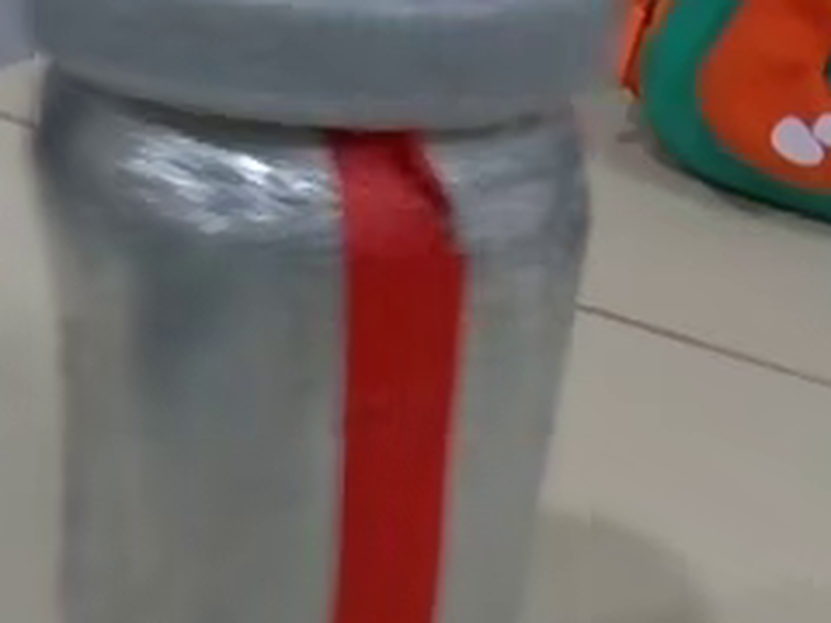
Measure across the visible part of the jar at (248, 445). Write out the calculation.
Actual size ≈ 4.4 cm
Edges: (64, 445), (547, 445)
Apparent size = 547 − 64 = 483 px
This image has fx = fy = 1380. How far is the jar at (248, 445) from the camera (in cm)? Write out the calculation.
Depth = focal length × actual size / apparent size = 1380 × 4.4 / 483 = 12.6 cm
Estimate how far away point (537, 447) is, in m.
0.12
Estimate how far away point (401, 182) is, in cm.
10.6
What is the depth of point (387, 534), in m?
0.12
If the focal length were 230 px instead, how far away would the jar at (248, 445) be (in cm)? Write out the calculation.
Depth = focal length × actual size / apparent size = 230 × 4.4 / 483 = 2.1 cm
